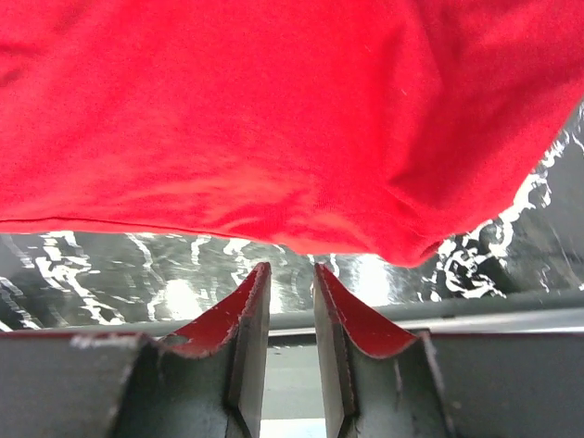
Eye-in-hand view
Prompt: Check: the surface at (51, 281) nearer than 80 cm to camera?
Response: Yep

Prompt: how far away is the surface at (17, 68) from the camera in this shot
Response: 22.2 cm

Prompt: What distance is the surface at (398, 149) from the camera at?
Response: 19.2 cm

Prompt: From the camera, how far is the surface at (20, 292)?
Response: 33.4 cm

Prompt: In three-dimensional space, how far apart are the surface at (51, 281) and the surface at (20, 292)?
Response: 3.9 cm

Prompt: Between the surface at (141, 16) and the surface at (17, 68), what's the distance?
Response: 9.0 cm

